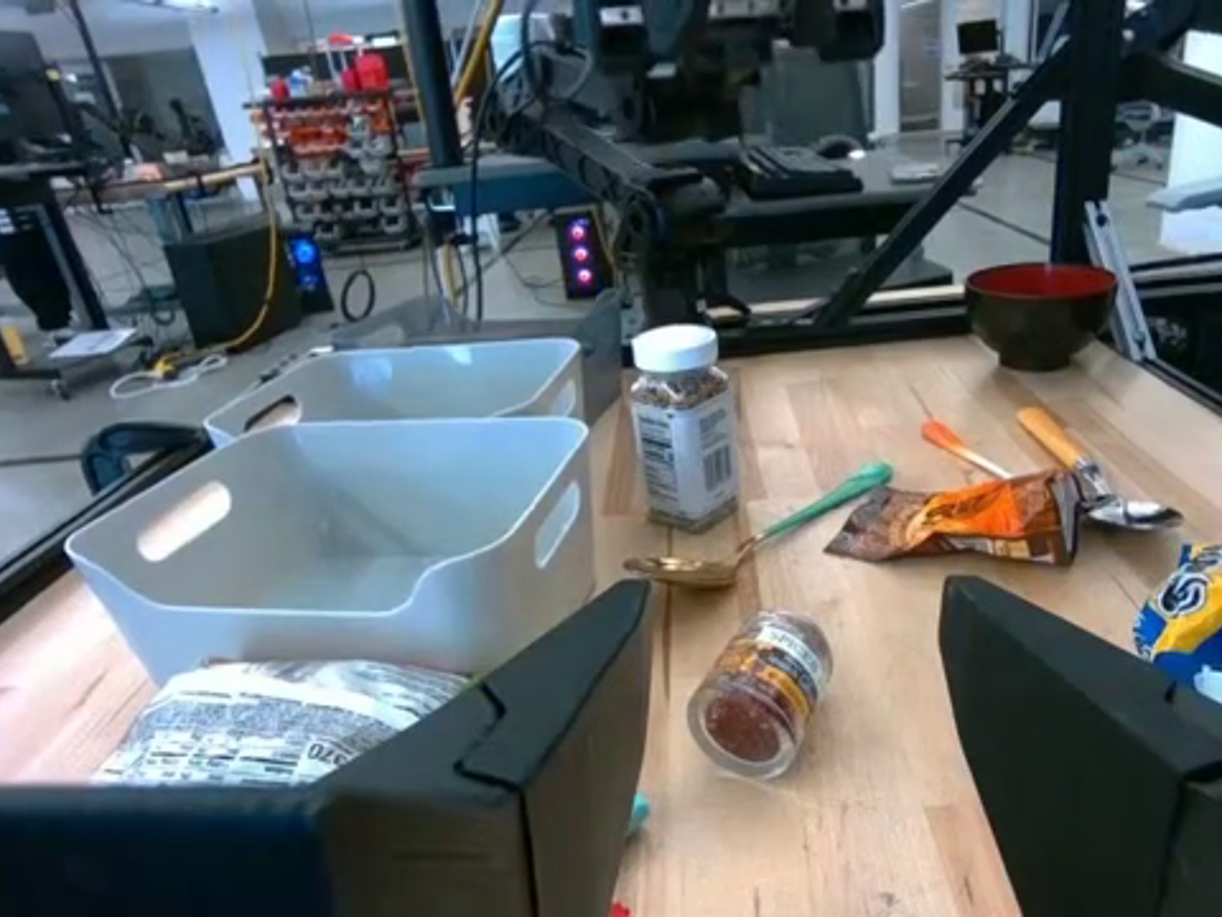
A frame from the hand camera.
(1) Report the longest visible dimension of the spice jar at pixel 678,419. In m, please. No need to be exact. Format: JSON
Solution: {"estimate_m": 0.11}
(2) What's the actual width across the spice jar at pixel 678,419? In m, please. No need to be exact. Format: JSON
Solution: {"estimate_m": 0.05}
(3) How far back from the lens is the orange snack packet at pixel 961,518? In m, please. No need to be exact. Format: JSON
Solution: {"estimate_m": 0.41}
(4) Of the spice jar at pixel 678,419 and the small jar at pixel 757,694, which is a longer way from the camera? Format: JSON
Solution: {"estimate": "spice jar"}
